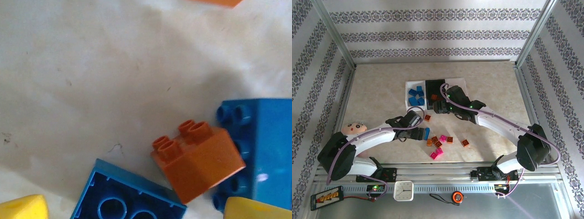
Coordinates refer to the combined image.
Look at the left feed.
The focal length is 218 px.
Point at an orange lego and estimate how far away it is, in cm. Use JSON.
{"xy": [198, 159], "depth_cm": 9.1}
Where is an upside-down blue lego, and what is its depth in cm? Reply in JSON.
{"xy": [127, 211], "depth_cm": 10.6}
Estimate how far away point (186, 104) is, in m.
0.120
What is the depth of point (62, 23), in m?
0.110
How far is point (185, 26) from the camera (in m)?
0.116
